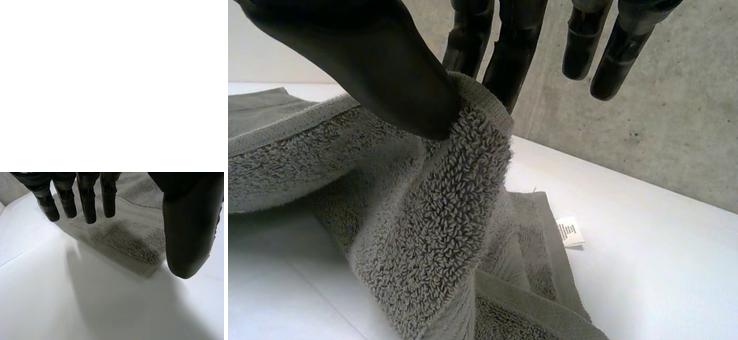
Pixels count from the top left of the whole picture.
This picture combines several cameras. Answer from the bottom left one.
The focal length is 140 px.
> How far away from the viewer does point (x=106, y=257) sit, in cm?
I'd estimate 18.3 centimeters.
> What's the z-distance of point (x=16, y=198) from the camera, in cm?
Close to 65.3 centimeters.
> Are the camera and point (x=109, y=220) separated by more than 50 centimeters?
nope
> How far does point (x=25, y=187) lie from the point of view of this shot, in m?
The depth is 0.639 meters.
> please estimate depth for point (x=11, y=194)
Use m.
Depth: 0.637 meters.
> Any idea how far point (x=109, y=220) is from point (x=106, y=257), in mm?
Roughly 78 millimeters in a straight line.
